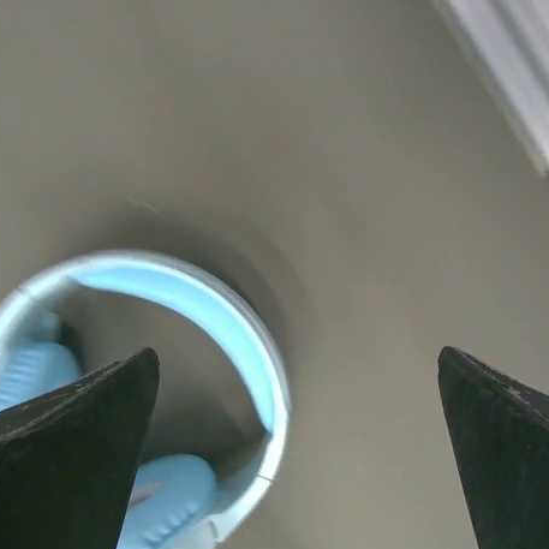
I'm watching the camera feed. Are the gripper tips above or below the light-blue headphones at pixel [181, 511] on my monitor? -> above
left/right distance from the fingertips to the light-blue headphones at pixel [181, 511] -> 2.5in left
